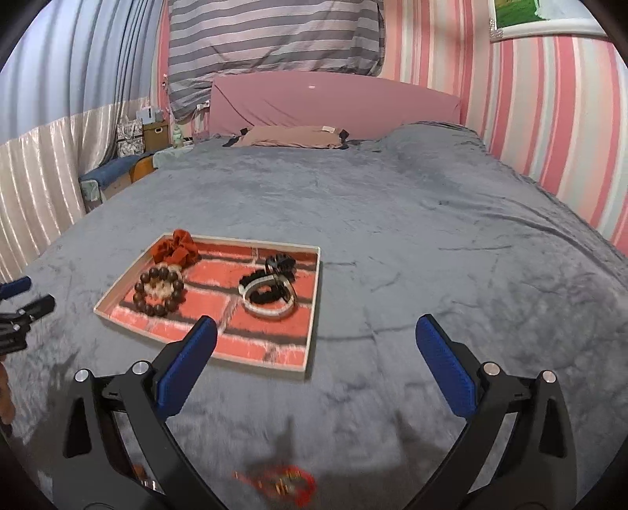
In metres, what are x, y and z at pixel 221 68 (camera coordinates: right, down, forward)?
(-0.735, -1.449, 1.428)

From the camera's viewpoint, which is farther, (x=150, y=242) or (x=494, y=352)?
(x=150, y=242)

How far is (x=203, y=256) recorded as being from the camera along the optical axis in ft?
1.425

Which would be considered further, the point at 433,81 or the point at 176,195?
the point at 433,81

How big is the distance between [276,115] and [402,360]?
178.6cm

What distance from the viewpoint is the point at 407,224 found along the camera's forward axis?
58.7 centimetres

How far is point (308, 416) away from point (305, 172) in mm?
835

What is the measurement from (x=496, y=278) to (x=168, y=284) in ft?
1.892

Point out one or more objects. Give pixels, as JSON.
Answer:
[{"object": "red beaded bracelet", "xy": [291, 483]}]

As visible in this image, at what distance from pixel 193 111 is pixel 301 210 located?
5.822 feet

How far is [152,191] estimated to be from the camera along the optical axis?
28.75 inches

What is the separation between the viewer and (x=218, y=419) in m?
0.195

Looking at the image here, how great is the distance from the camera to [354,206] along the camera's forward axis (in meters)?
0.663

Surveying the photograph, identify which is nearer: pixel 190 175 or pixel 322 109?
pixel 190 175

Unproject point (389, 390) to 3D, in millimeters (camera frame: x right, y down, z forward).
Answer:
(87, 162, 236)

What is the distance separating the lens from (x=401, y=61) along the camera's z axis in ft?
4.517

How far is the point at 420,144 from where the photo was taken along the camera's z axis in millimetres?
1163

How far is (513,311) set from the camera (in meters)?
0.287
